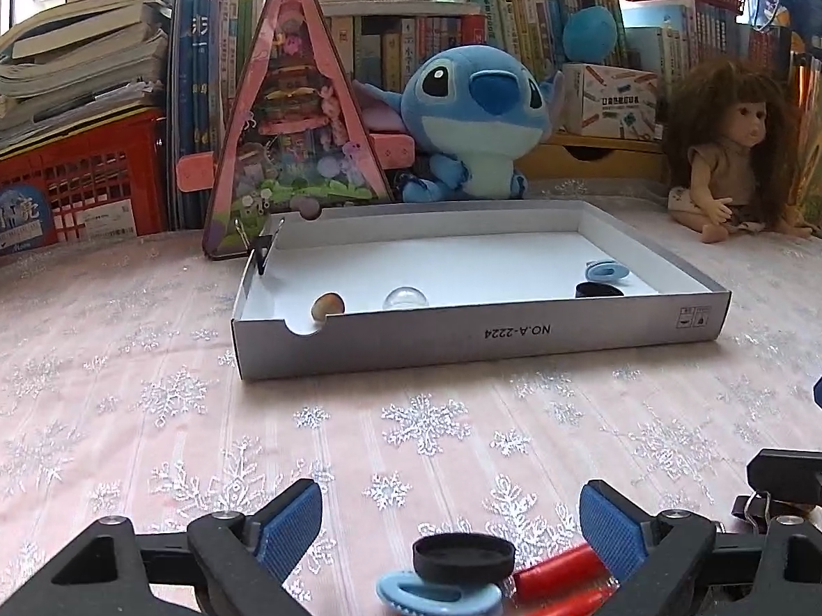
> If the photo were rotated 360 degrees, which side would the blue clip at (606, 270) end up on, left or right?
right
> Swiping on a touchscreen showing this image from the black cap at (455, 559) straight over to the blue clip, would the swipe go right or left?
right
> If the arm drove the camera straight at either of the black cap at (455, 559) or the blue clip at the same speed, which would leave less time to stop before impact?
the black cap
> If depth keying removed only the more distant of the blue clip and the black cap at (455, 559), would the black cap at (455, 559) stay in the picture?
yes
